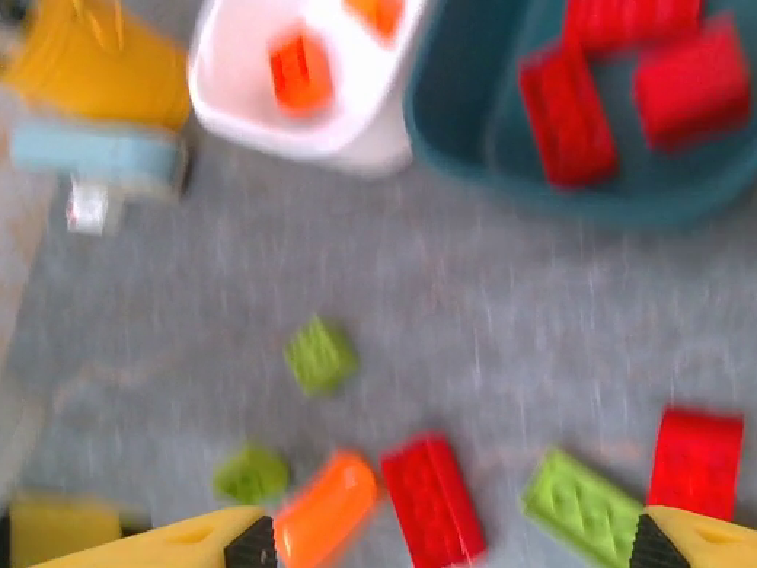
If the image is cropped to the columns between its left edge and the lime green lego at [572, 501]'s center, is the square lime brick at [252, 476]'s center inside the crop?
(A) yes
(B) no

A

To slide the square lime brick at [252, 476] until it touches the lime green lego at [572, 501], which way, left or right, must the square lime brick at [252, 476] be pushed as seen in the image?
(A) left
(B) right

B

